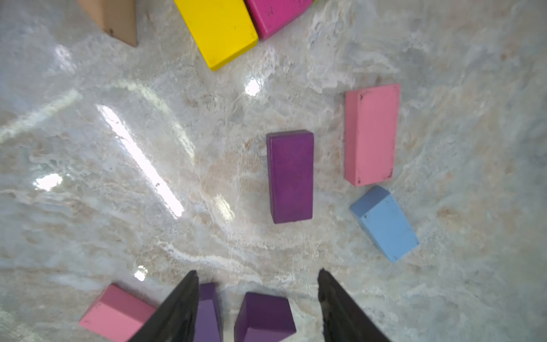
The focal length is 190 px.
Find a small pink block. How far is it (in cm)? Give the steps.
Position in the image: (371, 103)
Edge pixels: (371, 183), (372, 87)
Size in the image = √((372 − 371)² + (183 − 87)²) = 96 px
Actual size ≈ 5.9 cm
Distance = focal length × actual size / size in the image = 190 × 5.9 / 96 = 11.7 cm
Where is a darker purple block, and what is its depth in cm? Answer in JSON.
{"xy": [208, 319], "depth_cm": 15.8}
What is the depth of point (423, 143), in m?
0.149
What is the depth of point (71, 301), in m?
0.152
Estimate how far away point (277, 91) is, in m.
0.123
